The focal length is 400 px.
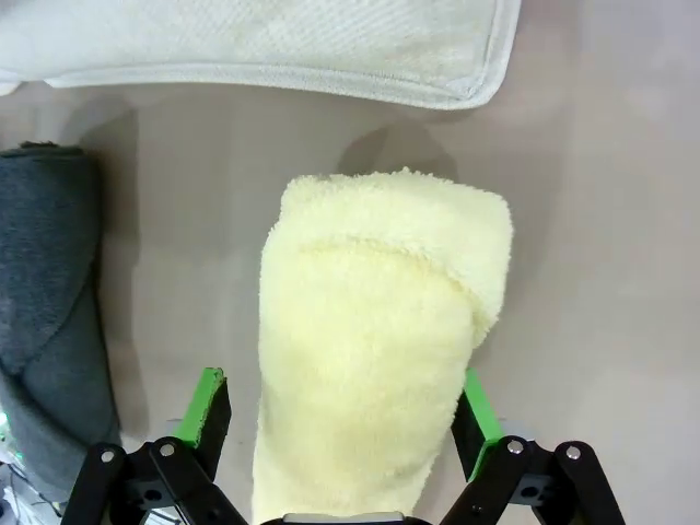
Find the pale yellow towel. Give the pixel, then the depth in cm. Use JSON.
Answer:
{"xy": [377, 329], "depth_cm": 10.2}

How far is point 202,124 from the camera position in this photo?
0.561ft

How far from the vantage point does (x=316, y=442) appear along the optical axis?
0.111 metres

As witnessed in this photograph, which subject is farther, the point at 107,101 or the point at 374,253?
the point at 107,101

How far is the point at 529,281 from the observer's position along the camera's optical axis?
0.156 meters

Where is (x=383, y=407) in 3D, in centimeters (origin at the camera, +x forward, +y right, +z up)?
(10.7, 0.9, -3.9)

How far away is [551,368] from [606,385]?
0.109 ft

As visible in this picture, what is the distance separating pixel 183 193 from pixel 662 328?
0.242 metres

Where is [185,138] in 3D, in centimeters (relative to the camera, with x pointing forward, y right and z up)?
(17.5, -8.1, 6.4)

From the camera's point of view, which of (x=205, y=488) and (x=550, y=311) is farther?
(x=550, y=311)

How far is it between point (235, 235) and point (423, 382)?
0.381 ft

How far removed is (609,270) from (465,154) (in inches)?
3.18

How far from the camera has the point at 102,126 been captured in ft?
0.606

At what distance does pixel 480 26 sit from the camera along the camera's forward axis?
0.400 feet

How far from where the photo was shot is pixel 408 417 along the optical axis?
0.109 meters

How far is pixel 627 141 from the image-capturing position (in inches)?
5.14

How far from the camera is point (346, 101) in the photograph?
0.154 metres

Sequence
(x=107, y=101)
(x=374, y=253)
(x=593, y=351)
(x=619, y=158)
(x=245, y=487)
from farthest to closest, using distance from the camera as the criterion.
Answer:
(x=245, y=487) > (x=107, y=101) > (x=593, y=351) > (x=619, y=158) > (x=374, y=253)
